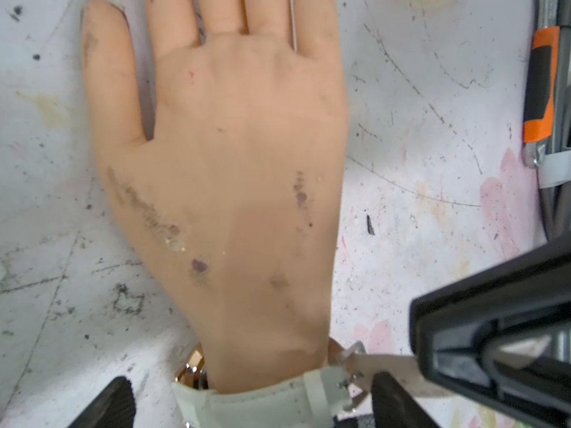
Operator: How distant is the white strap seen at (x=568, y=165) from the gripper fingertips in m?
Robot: about 0.340 metres
